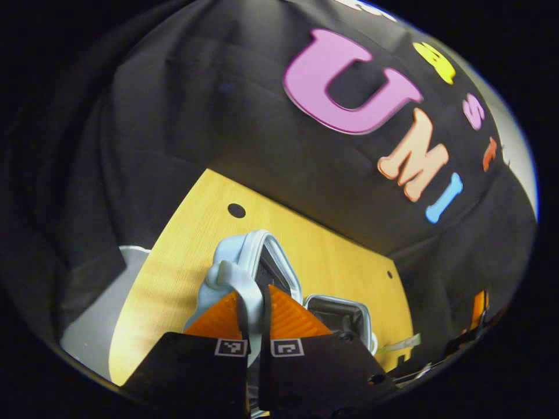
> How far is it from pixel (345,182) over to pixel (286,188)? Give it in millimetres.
~191 mm
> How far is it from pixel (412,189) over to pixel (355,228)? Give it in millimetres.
~298 mm
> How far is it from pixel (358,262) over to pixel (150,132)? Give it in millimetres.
~892 mm
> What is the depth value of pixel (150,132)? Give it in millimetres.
~405 mm
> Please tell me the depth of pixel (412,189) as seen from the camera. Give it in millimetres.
~559 mm
